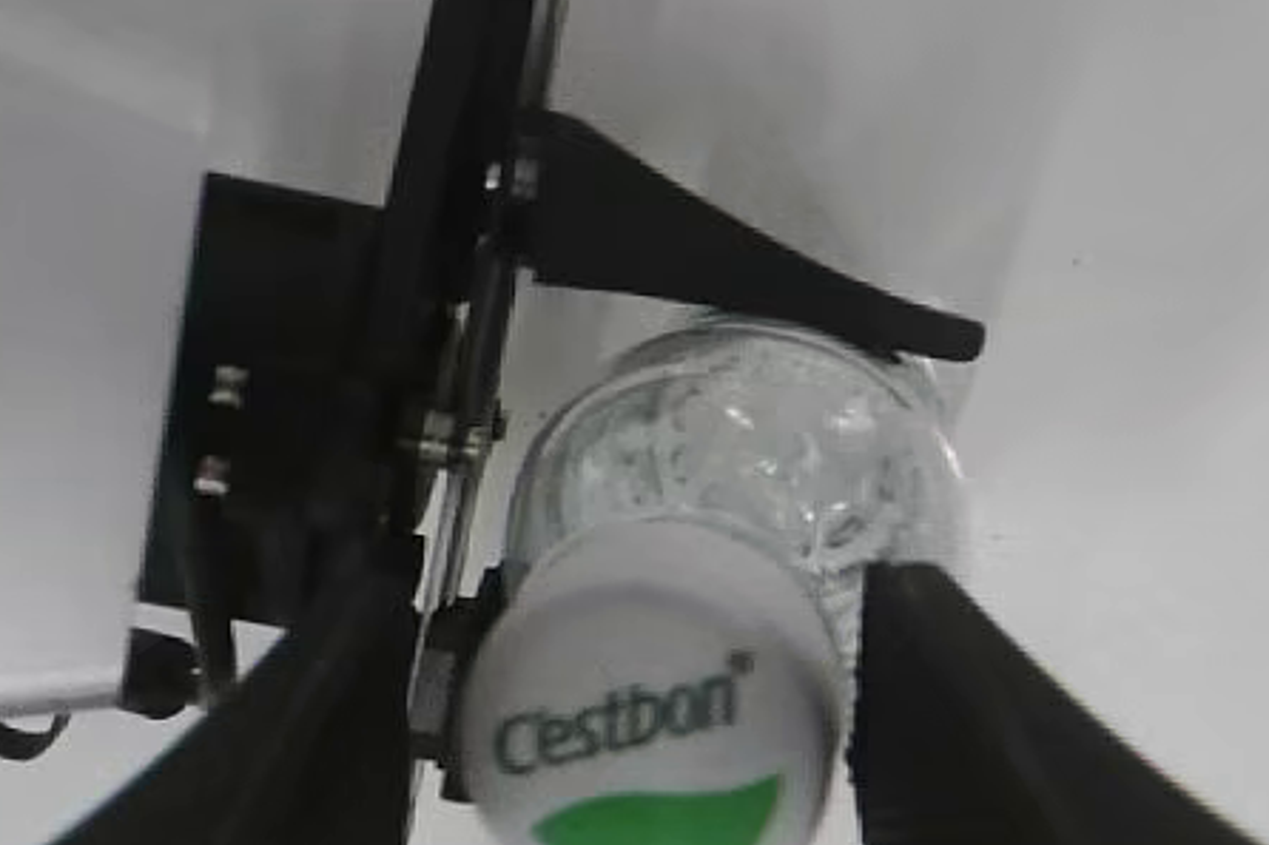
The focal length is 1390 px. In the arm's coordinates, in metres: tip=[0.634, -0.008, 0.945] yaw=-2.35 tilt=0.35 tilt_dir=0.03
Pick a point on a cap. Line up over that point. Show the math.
Cap: pixel (647, 732)
Where the gripper would land: (634, 673)
Gap right in the picture ≈ 0.004 m
Gap up in the picture ≈ 0.001 m
Picture right, in the arm's axes = (cos(yaw), sin(yaw)) = (cos(-2.35), sin(-2.35)) = (-0.703, -0.711)
Picture up, in the arm's axes = (-sin(yaw), cos(yaw)) = (0.711, -0.703)
Move = gap right · picture right + gap up · picture up = 0.004 · (-0.703, -0.711) + 0.001 · (0.711, -0.703) = (-0.002, -0.004) m
New position = tip + move = (0.634, -0.008) + (-0.002, -0.004) = (0.632, -0.012) m
Distance to move = √((-0.002)² + (-0.004)²) = 0.004 m
Lined up to begin with (within 0.02 m)? 0.004 < 0.02, so yes
